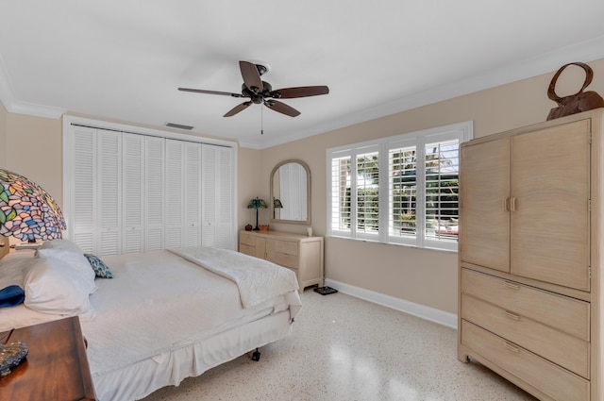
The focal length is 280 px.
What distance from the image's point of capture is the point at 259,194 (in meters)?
5.67

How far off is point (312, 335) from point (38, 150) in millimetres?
4033

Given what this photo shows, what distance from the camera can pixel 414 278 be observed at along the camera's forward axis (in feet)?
10.8

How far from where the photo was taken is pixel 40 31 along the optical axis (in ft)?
6.56

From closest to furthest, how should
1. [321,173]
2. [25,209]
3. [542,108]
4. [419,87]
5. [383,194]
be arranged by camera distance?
[25,209] → [542,108] → [419,87] → [383,194] → [321,173]

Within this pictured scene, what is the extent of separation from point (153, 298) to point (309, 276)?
8.46 feet

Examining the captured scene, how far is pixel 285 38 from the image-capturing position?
81.4 inches

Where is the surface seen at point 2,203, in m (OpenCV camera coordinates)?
(-0.90, 0.01, 0.85)

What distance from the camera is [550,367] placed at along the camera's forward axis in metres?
1.71

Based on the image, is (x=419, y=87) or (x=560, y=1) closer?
(x=560, y=1)

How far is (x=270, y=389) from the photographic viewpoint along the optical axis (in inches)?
79.8

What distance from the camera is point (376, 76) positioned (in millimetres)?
2725

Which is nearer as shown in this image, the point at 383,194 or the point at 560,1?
the point at 560,1

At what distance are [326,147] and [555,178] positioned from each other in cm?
299

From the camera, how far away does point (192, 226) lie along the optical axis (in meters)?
4.83

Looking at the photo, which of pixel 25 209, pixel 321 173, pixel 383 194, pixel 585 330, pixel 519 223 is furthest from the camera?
pixel 321 173

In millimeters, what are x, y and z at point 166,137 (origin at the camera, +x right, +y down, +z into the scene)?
(-2180, -1018, 4551)

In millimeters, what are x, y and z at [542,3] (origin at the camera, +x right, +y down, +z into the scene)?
(1468, -1205, 1728)

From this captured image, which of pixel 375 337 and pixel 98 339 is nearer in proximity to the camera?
pixel 98 339

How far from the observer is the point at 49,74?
104 inches

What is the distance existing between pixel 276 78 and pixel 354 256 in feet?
8.26

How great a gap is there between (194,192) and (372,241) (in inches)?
120

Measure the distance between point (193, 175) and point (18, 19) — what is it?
121 inches
